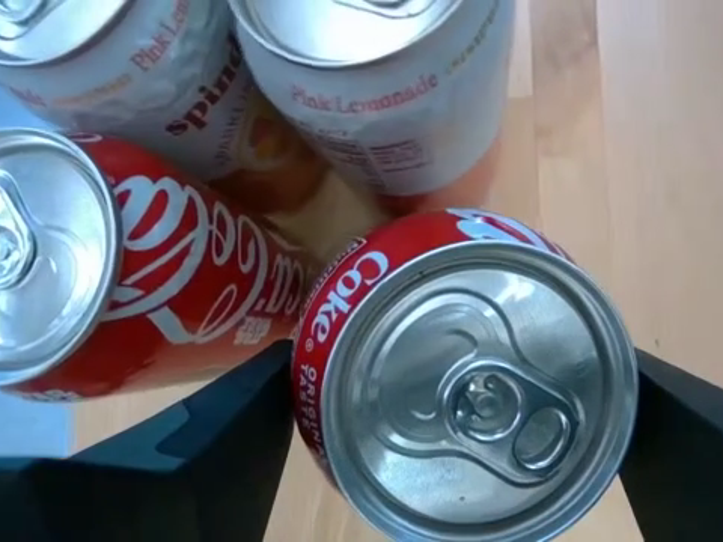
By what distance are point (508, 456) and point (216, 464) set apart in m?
0.046

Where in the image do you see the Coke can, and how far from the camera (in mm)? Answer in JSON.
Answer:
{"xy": [467, 384], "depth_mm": 80}

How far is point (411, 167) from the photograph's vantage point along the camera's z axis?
0.473ft

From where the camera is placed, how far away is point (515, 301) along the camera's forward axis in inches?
3.16

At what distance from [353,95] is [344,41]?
0.038 feet

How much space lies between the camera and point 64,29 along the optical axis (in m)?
0.109

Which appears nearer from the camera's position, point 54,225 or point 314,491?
point 54,225

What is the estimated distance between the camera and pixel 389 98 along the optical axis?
10.8 cm

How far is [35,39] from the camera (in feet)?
0.363

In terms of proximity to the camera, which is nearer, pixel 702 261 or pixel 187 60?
pixel 187 60

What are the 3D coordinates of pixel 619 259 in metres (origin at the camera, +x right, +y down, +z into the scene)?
(0.177, -0.008, 0.324)

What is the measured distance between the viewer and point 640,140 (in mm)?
331

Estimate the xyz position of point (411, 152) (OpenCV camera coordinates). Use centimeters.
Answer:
(1.4, -3.2, 13.4)

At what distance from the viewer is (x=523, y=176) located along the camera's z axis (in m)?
0.345

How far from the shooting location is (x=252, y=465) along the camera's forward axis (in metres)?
0.083

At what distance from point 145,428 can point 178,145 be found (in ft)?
0.306

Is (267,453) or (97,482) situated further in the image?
(267,453)
